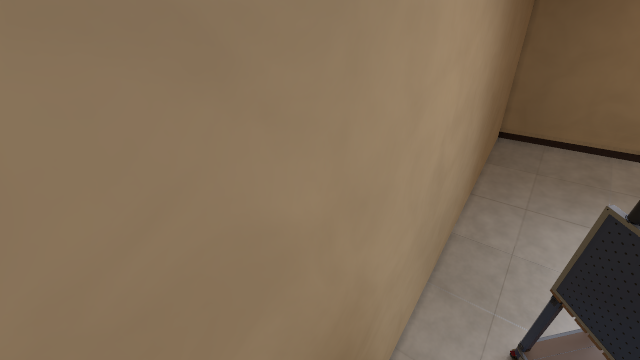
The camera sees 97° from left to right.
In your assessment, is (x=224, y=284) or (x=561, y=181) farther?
(x=561, y=181)

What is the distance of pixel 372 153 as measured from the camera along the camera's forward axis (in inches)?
32.68

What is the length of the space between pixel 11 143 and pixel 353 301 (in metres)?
1.029

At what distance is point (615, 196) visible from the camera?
8.925ft

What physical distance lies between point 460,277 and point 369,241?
178.0 cm

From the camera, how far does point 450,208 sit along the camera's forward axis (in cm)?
227.1

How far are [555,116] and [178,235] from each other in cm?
406.6

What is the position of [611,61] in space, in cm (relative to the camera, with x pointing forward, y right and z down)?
(267.6, 273.1, -111.0)

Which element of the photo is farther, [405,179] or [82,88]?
[405,179]

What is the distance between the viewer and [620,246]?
1.013 metres

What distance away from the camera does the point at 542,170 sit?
3.130 metres

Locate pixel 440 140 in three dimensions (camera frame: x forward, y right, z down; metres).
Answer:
(1.410, 0.595, -0.195)

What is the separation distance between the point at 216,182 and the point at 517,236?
2.932 meters

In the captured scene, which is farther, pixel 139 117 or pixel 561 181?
pixel 561 181

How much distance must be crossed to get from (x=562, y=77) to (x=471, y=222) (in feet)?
5.963

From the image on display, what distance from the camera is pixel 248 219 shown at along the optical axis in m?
0.503

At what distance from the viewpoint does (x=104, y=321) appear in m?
0.353

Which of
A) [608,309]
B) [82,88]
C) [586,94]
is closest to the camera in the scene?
[82,88]

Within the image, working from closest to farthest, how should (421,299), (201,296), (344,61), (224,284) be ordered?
(201,296) < (224,284) < (344,61) < (421,299)

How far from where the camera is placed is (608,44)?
8.602 feet

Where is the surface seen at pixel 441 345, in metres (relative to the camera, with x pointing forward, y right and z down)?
(2.023, 0.861, 1.172)

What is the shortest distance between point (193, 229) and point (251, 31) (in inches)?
11.62

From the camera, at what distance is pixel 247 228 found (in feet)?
1.664
